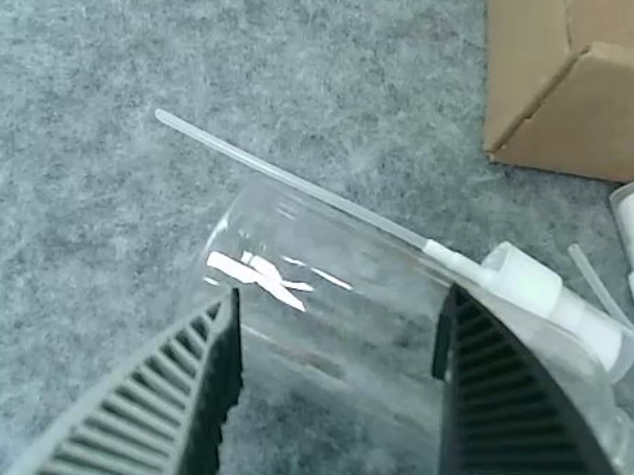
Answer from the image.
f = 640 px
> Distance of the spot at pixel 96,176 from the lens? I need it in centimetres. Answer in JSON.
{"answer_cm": 19}
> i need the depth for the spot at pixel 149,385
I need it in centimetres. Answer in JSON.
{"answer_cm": 10}
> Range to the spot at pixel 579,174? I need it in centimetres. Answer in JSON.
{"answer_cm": 21}
